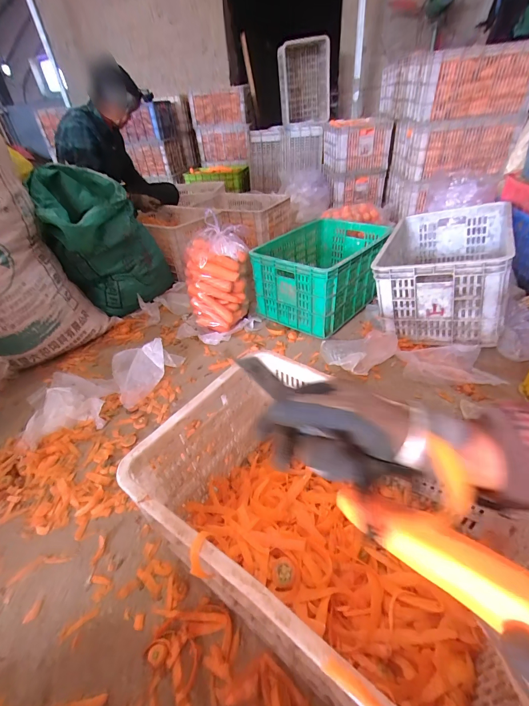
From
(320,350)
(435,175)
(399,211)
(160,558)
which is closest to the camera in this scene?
(160,558)

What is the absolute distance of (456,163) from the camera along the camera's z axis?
66.14 inches

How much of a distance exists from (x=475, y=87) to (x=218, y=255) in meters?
1.513

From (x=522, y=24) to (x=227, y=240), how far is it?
6.185ft

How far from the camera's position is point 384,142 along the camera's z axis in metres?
2.055

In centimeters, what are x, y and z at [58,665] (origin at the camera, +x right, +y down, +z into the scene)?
(-33.0, 50.0, 51.7)

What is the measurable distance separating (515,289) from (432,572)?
1.228m

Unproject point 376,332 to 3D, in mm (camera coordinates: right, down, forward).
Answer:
(375, -68, 1082)

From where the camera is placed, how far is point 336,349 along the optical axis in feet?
3.566

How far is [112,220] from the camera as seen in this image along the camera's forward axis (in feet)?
4.073

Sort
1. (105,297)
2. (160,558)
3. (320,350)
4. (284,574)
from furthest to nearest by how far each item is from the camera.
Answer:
(105,297) → (320,350) → (160,558) → (284,574)

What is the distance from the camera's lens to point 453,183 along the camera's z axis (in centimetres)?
142.7

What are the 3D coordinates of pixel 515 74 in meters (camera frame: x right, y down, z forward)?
(1.157, -1.281, 1.485)

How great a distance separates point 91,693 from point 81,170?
4.865 feet

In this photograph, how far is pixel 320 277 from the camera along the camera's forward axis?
1.004 metres

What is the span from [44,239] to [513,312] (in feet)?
5.156

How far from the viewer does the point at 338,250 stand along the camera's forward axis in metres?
1.457

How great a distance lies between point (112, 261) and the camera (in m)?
1.240

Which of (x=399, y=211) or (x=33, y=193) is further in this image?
(x=399, y=211)

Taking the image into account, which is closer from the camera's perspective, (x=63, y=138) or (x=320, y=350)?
(x=320, y=350)

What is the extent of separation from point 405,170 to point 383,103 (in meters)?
0.795

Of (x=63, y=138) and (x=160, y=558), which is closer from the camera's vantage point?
(x=160, y=558)

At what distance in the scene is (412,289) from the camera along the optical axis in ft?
3.129
